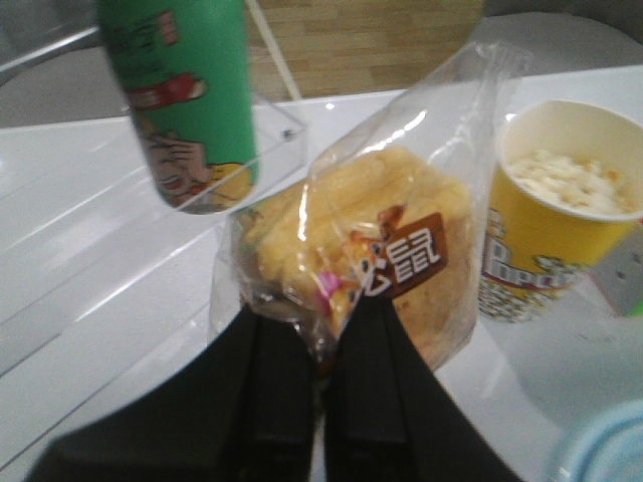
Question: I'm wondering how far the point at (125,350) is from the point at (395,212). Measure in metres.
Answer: 0.398

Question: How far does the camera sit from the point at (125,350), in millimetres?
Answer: 445

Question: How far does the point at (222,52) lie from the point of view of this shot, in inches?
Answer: 9.4

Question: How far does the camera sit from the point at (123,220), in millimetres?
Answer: 545

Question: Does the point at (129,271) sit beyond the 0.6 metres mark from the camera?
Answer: Nope

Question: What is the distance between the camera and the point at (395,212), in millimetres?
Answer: 119

